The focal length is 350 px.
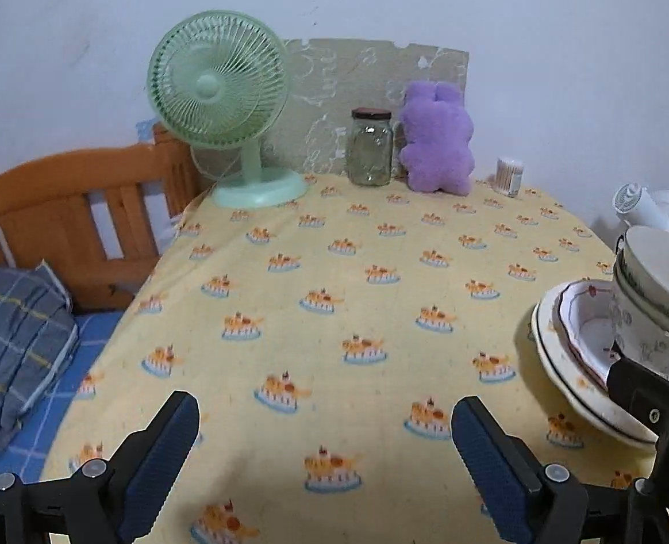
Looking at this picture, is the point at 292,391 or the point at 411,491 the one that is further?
the point at 292,391

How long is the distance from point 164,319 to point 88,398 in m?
0.109

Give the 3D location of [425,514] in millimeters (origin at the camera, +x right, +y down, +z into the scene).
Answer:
(52, 134, 160)

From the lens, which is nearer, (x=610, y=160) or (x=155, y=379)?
(x=155, y=379)

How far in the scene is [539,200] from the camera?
632 mm

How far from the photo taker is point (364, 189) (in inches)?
24.50

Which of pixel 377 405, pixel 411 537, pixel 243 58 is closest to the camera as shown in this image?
pixel 411 537

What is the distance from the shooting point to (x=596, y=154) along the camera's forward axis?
0.669 meters

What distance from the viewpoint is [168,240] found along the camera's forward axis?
0.652 metres

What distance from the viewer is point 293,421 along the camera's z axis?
0.219 metres

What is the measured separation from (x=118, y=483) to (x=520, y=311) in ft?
1.157

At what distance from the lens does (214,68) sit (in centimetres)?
40.2

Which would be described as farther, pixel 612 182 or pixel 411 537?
pixel 612 182

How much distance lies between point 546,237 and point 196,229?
0.527 meters

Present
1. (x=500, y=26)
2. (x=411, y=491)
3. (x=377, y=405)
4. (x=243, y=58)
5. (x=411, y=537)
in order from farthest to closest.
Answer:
(x=500, y=26), (x=243, y=58), (x=377, y=405), (x=411, y=491), (x=411, y=537)

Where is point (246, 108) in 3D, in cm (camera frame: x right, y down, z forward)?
(-11.9, -22.8, 44.1)

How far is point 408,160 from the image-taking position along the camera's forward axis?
1.994 ft

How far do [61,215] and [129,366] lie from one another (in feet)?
2.319

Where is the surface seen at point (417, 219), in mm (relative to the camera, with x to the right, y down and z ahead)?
(122, -77, 508)

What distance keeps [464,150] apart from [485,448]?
60.4 cm

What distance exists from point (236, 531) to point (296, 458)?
0.198 ft

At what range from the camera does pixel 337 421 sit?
22.0 centimetres

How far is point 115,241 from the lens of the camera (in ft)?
2.458
